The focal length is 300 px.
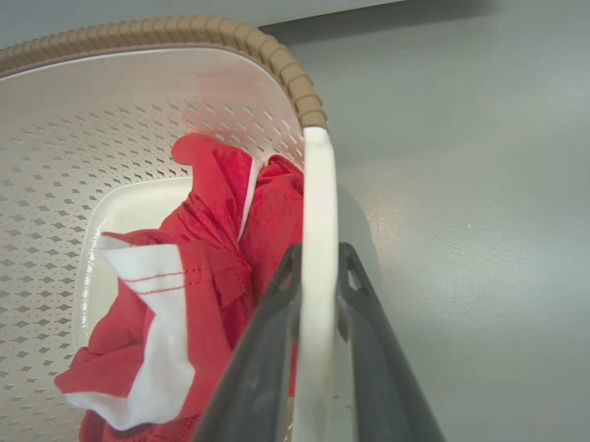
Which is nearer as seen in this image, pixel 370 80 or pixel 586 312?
pixel 586 312

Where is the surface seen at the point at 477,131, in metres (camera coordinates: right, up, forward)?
(0.169, 0.084, 0.267)

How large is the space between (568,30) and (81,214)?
48.5 centimetres

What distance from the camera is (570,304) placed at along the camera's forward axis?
20.6cm

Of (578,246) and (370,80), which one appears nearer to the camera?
(578,246)

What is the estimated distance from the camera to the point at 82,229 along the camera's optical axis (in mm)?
280

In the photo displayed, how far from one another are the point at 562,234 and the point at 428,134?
14.3 cm

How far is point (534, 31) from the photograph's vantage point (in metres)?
0.277

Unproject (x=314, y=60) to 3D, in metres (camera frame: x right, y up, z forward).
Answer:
(0.021, 0.167, 0.327)

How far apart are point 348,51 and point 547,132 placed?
8.20 inches

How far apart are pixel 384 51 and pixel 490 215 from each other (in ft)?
0.642

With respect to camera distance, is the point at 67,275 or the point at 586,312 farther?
the point at 67,275

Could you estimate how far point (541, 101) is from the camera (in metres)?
0.261

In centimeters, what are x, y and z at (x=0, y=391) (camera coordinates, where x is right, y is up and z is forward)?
(-20.9, -12.1, 21.8)

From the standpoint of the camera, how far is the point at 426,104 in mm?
283

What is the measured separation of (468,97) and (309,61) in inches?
6.46

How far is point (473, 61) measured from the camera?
284 mm

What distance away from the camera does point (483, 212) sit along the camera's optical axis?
0.242 meters

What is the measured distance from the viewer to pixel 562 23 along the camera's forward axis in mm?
271

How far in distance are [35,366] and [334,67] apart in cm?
36.5

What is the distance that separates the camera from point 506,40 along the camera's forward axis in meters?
0.282
